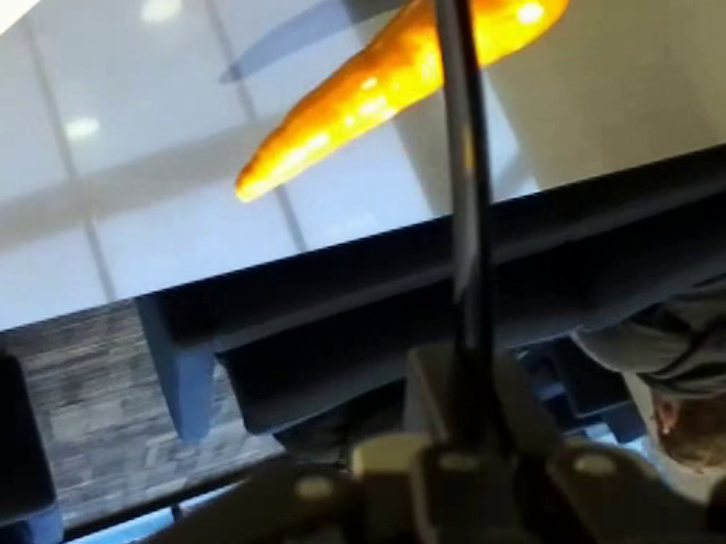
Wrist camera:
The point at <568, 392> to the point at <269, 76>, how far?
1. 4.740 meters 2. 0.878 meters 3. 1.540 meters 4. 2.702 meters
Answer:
1. 4.740 meters
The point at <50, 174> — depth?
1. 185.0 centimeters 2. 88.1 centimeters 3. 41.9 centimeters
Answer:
3. 41.9 centimeters
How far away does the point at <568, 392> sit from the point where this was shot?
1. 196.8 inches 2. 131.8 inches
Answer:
1. 196.8 inches
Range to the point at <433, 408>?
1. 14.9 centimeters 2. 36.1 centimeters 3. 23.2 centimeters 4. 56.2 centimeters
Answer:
1. 14.9 centimeters
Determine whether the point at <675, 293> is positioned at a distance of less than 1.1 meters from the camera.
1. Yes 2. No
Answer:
2. No
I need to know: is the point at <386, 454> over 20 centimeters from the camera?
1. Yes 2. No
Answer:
2. No
